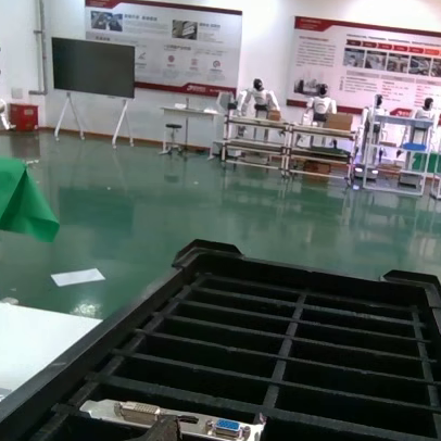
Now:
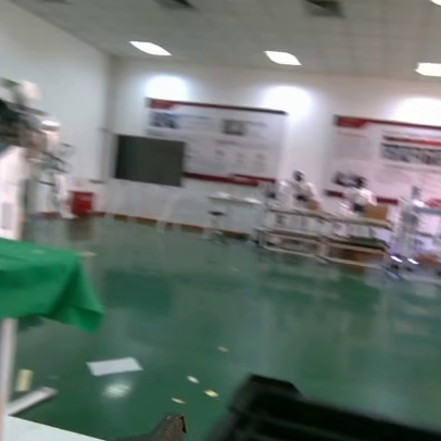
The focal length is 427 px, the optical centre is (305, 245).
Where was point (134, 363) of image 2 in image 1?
[98, 273]
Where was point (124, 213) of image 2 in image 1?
[71, 128]
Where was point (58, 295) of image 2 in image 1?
[7, 205]
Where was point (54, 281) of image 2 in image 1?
[2, 190]
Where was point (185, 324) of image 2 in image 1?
[147, 236]
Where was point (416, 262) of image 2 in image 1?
[378, 172]
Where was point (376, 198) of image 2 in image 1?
[340, 107]
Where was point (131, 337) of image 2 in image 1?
[93, 250]
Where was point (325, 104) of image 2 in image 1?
[285, 4]
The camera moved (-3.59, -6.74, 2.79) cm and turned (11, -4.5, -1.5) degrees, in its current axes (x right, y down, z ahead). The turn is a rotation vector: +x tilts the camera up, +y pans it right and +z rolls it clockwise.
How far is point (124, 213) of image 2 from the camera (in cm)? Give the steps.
Match in image 1: (71, 128)
Lens distortion: small
With the camera's turn undone = (71, 128) rotated by (-11, 4.5, 1.5) degrees = (122, 210)
Disparity in y = 210 - 213 = -3 px, too small to triangulate
Estimated depth ≈ 748.5 cm
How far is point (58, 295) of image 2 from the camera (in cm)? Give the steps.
Match in image 1: (7, 205)
Lens distortion: too large to triangulate
Estimated depth ≈ 185.1 cm
